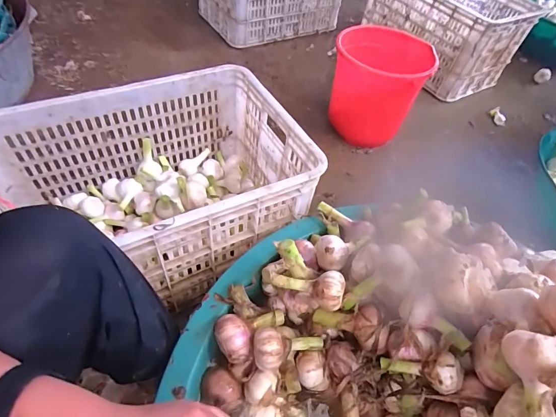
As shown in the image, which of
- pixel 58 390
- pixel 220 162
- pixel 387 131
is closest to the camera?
pixel 58 390

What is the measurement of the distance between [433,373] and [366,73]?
77.3 cm

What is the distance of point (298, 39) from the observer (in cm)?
152.6

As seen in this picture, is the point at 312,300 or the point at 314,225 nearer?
the point at 312,300

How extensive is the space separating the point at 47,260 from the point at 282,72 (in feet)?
4.356

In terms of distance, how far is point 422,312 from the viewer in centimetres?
38.6

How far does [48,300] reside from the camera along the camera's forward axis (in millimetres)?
329

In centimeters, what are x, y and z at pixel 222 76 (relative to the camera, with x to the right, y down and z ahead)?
(-12.1, -28.7, 76.7)

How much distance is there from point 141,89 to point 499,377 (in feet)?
2.359

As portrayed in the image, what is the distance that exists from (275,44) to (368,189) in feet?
2.575

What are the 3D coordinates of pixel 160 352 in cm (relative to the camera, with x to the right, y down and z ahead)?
(-15.0, 18.4, 45.1)

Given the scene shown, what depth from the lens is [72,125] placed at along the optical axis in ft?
2.203

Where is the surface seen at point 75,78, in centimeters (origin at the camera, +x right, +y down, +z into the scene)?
(-66.6, -42.9, 116.1)

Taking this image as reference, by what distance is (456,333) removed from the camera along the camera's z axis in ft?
1.235

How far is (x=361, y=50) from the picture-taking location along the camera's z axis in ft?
3.493

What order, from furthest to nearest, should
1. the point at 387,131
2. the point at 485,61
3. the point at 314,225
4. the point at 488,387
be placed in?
the point at 485,61
the point at 387,131
the point at 314,225
the point at 488,387

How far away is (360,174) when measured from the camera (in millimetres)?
1047

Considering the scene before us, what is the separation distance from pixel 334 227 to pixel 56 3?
1.685 meters

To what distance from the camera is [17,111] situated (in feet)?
2.013

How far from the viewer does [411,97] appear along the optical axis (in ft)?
3.069

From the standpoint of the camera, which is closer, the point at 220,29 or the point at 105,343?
the point at 105,343

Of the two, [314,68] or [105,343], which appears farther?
[314,68]

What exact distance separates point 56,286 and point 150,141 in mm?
513
